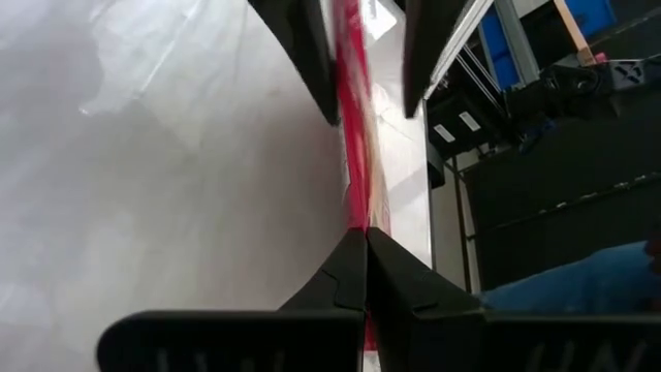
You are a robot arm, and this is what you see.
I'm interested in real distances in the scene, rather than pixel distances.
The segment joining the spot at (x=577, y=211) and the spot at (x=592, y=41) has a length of 1.19 meters.
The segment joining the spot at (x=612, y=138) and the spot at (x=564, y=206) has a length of 0.55 meters.
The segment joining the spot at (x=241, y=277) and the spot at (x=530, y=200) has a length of 2.64 meters.
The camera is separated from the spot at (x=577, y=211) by 2.12 meters.
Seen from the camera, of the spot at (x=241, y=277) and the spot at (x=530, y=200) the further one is the spot at (x=530, y=200).
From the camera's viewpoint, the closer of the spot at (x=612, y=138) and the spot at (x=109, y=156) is the spot at (x=109, y=156).
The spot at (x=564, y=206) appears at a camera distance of 2.19 meters.
